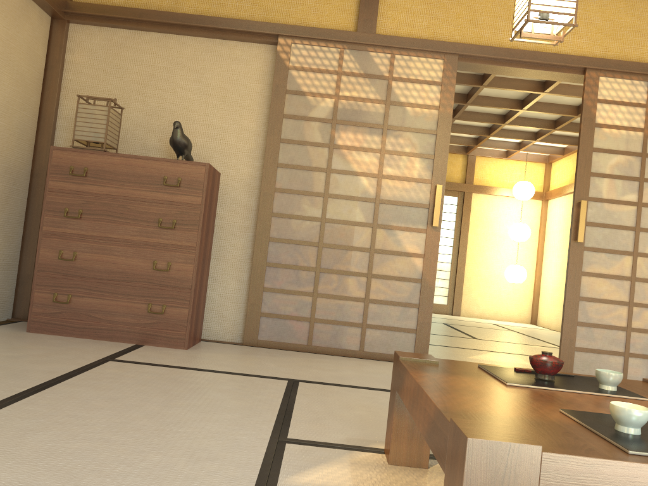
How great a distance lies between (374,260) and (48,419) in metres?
2.55

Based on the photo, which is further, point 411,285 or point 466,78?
point 466,78

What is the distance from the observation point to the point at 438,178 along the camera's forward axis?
4.05 meters

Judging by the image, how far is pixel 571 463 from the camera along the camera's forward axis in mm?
962

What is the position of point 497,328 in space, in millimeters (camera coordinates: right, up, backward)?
(2513, -1236, -8149)

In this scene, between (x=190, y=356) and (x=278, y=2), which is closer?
(x=190, y=356)

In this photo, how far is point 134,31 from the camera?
4207mm

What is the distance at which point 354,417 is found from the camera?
92.8 inches

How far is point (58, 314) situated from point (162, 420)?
1873 millimetres

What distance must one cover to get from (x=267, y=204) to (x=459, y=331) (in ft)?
12.6

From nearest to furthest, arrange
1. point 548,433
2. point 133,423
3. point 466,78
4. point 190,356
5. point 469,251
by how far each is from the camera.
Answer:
1. point 548,433
2. point 133,423
3. point 190,356
4. point 466,78
5. point 469,251

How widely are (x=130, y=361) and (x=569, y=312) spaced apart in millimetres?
2965

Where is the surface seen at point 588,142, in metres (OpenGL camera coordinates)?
(1.91, 0.73, -4.06)

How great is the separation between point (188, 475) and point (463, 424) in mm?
867

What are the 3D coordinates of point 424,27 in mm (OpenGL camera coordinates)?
(752, 1616, -4208)

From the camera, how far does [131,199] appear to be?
357cm

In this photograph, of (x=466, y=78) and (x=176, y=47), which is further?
(x=466, y=78)

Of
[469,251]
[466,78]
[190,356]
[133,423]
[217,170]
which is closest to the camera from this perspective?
[133,423]

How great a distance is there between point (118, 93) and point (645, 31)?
156 inches

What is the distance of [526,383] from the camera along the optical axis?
160 centimetres

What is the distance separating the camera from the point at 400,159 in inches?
160

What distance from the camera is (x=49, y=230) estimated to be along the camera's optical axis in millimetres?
3558

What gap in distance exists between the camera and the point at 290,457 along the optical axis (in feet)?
5.87
